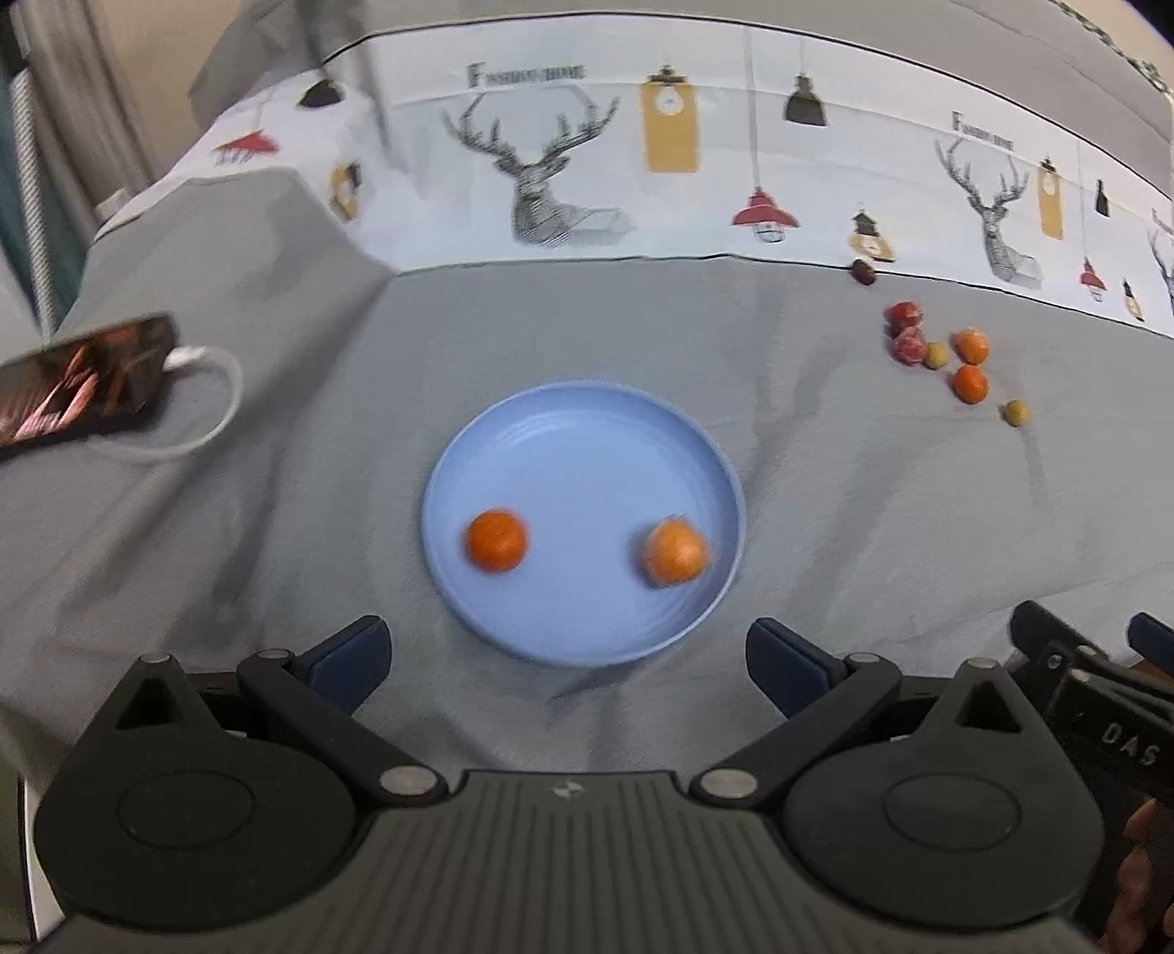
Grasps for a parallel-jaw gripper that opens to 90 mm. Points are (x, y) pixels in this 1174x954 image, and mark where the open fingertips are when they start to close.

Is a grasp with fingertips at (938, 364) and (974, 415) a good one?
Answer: No

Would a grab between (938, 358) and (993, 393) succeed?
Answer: No

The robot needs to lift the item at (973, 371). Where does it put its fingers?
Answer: [[953, 363], [985, 413]]

